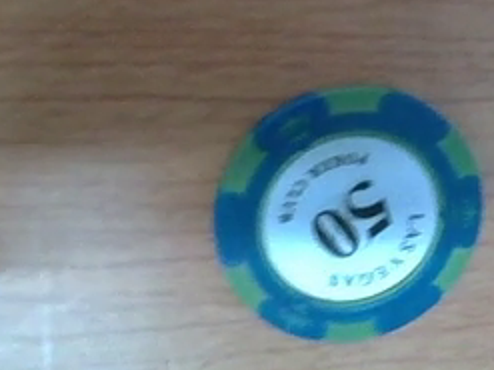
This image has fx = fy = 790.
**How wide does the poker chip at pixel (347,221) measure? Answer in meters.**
0.040

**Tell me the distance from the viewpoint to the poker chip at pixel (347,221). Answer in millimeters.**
114

